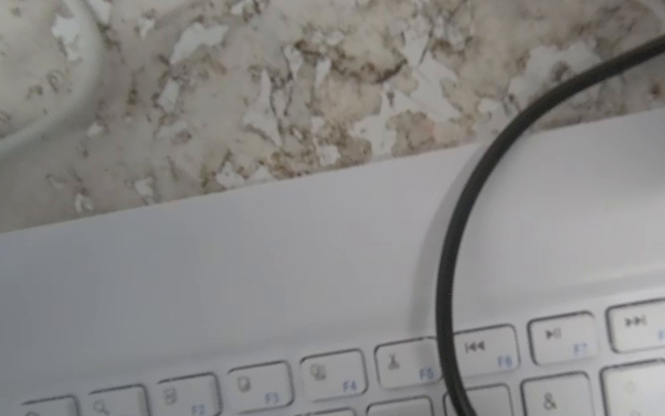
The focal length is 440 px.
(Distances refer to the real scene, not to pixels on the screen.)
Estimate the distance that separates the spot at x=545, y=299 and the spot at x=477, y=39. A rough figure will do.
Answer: about 2 inches
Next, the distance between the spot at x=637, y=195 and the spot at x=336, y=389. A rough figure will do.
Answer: about 3 inches
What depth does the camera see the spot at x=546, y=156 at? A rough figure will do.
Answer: about 3 inches
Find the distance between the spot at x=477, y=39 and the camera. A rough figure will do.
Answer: about 3 inches
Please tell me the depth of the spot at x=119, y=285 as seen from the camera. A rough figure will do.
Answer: about 4 inches
